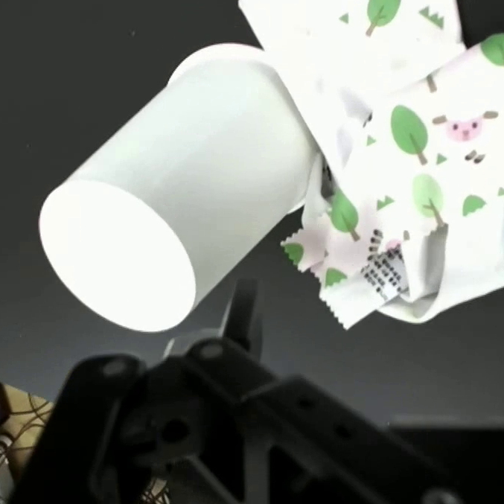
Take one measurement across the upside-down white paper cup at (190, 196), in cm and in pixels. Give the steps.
Actual size ≈ 6.9 cm
Endpoints: (122, 126), (246, 254)
Apparent size = sqrt((246 - 122)^2 + (254 - 126)^2) = 178 px
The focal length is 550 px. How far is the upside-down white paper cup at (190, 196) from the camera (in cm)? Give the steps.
Distance from the camera = focal length * actual size / apparent size = 550 * 6.9 / 178 = 21.3 cm
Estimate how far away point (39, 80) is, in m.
0.297
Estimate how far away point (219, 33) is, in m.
0.249
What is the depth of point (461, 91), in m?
0.206
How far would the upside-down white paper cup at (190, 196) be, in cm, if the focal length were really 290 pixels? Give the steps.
Distance from the camera = focal length * actual size / apparent size = 290 * 6.9 / 178 = 11.2 cm
